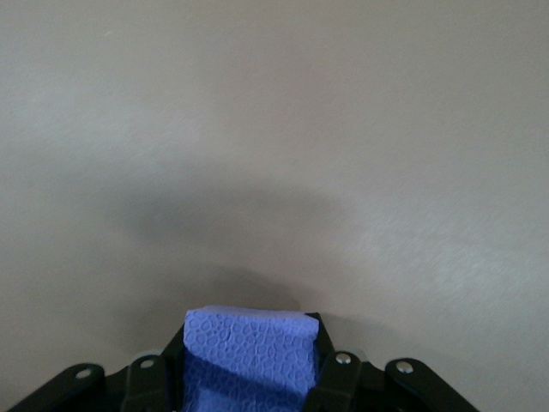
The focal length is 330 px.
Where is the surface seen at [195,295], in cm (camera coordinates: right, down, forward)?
(-5.0, 5.5, 20.6)

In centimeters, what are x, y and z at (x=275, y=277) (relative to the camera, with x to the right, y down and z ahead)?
(0.0, 4.2, 20.0)

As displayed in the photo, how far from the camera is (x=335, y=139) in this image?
20.0 cm

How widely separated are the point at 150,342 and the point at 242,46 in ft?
0.640

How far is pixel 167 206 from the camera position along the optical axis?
0.210 metres

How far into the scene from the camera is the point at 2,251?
223 mm

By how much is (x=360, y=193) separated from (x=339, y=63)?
8.0cm

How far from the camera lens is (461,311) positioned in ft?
0.615

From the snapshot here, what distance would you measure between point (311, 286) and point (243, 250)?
4.7 cm

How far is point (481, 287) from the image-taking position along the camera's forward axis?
0.613 feet

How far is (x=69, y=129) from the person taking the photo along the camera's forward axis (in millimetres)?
221

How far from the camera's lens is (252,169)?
205mm

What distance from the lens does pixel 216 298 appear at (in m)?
0.204

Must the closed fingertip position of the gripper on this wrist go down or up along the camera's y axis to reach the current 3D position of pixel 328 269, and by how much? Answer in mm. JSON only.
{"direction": "up", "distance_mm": 23}

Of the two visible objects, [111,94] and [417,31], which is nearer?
[417,31]

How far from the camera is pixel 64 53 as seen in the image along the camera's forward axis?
224 mm

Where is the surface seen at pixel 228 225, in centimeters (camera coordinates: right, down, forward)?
(-3.0, 1.1, 20.5)

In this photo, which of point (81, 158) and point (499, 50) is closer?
point (499, 50)

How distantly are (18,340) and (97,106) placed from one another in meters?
0.163

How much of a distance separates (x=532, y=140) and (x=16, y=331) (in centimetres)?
34.1

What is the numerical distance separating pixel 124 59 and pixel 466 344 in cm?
27.5

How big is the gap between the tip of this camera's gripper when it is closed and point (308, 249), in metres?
0.058

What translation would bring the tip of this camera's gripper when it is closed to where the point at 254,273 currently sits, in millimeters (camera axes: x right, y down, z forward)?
(-3, -20, 38)

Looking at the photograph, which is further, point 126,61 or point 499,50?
point 126,61

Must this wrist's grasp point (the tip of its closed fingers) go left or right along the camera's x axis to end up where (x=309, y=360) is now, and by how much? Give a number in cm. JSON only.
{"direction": "right", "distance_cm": 2.3}
